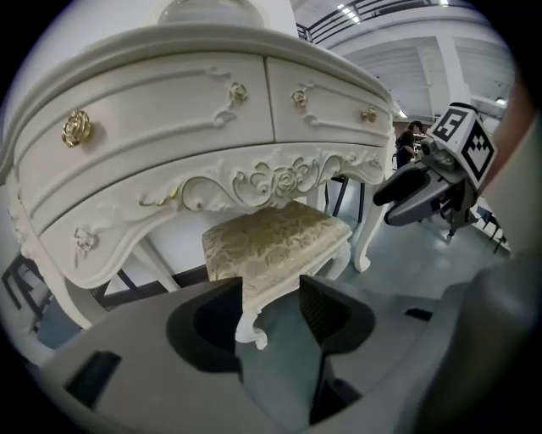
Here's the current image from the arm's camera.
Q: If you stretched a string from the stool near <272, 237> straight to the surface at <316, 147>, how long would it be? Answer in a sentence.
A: The surface at <316, 147> lies at a distance from the stool near <272, 237> of about 18.9 cm.
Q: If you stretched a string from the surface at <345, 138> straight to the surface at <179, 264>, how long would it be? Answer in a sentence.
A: The surface at <179, 264> lies at a distance from the surface at <345, 138> of about 80.3 cm.
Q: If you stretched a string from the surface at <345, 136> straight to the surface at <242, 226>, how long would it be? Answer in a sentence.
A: The surface at <242, 226> lies at a distance from the surface at <345, 136> of about 29.6 cm.
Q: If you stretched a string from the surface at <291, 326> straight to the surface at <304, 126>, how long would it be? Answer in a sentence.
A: The surface at <304, 126> lies at a distance from the surface at <291, 326> of about 62.6 cm.
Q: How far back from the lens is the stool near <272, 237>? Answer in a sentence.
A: Looking through the camera, the stool near <272, 237> is about 27.0 cm away.
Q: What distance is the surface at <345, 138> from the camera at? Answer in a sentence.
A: Along the camera's viewing axis, the surface at <345, 138> is 18.6 cm out.
